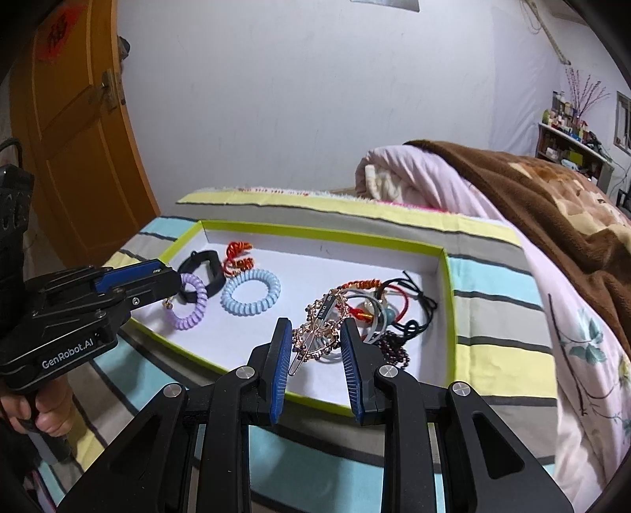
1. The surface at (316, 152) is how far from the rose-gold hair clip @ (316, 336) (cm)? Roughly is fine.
120 cm.
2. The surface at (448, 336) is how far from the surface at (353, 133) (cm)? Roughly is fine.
122 cm.
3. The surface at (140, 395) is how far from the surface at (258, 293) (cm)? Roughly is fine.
15 cm.
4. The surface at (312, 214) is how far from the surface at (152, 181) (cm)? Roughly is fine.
126 cm.
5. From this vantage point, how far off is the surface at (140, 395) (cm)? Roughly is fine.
14 cm.
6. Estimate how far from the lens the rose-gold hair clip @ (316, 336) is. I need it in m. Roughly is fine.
0.13 m.
